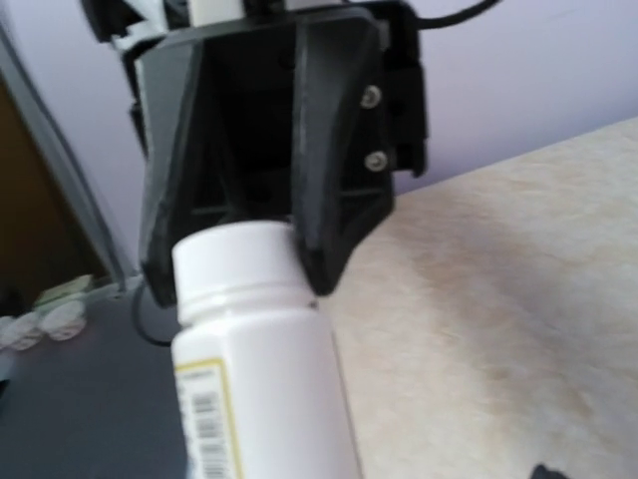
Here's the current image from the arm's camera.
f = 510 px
Estimate the distance that separates the spot at column 514, row 304 and the spot at column 223, row 169. I need it in m. Leave out the unit.
0.382

How far is the spot at column 222, row 91 away from the spot at column 592, row 416, in m? Leave out the unit.
0.338

What's the camera depth reading for the spot at column 44, row 253, in m? Leave out the unit.
1.235

What's the camera's distance to the spot at column 44, row 267, in m? Leave out the unit.
1.250

Depth estimate for the spot at column 514, row 304, please. I need it in m. Leave out the unit.
0.461

Going by depth from the camera, is the spot at column 223, row 169 the nearer one relative to the spot at column 73, row 462?
yes

